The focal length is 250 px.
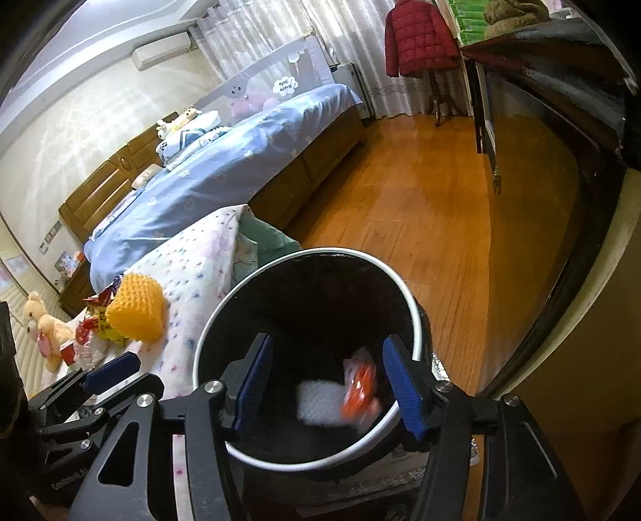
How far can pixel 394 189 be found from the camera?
1.11 meters

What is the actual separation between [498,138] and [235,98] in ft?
7.62

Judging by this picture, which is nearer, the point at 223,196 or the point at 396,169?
the point at 223,196

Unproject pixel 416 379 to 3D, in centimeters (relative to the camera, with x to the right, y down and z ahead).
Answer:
(3.3, 3.7, 7.9)

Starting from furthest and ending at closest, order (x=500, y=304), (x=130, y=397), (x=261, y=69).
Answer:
(x=261, y=69), (x=500, y=304), (x=130, y=397)

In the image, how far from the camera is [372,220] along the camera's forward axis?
3.300ft

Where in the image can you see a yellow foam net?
[138,306]

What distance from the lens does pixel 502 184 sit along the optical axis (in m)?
0.31

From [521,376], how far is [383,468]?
233mm

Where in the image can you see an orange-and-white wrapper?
[359, 380]

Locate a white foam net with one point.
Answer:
(321, 402)

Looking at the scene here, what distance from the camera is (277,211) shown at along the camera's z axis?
1.02 m

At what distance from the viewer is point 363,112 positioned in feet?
6.16

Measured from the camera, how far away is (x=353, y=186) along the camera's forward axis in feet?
4.08

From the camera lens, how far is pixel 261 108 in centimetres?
175.9

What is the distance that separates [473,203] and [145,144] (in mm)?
2977

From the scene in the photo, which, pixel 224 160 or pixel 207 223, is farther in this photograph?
pixel 224 160

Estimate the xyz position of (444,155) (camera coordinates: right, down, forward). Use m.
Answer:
(0.694, -0.697, 1.193)

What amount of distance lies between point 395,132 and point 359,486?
205.0 centimetres

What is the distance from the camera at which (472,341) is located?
54.3 centimetres

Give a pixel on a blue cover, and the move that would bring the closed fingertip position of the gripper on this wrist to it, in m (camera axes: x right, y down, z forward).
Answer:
(241, 160), offset (-0.307, -0.458, 0.669)
